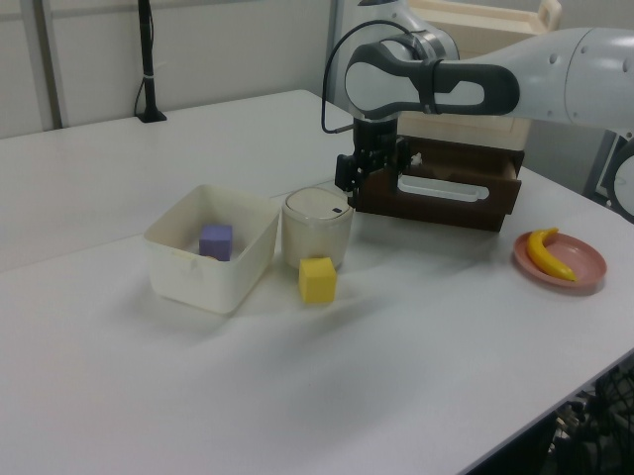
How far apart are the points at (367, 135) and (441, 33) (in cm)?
20.1
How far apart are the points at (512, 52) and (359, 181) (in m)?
0.391
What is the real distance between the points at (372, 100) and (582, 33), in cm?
26.3
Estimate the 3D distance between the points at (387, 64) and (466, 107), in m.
0.120
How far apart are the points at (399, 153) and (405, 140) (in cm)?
3.5
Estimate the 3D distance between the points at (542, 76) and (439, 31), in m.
0.226
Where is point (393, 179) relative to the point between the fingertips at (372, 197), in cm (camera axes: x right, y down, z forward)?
3.8, -3.2, 0.1
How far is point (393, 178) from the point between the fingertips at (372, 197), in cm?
5.1
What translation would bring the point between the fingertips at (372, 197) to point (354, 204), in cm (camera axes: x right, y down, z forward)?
-3.6, 1.4, -3.3
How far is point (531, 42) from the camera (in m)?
0.696
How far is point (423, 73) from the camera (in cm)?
74.4
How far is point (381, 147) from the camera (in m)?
0.992
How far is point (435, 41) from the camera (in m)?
0.837
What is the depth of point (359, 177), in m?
1.028
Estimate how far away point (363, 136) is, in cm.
98.7
